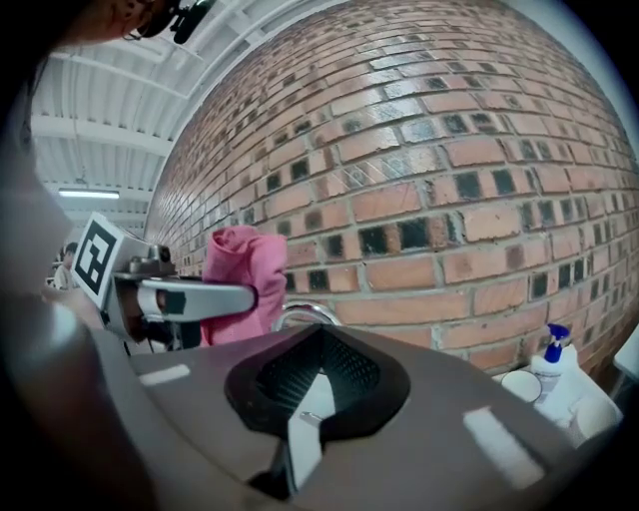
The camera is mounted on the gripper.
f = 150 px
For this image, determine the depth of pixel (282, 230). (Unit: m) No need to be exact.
0.33 metres or so.

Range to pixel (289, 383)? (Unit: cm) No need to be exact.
About 7 centimetres from the camera.

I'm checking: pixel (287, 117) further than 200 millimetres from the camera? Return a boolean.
true

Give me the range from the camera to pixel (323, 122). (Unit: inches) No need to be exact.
About 11 inches from the camera.

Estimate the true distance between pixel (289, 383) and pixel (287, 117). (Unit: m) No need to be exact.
Best guess: 0.51 metres.

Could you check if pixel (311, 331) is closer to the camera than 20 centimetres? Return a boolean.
true

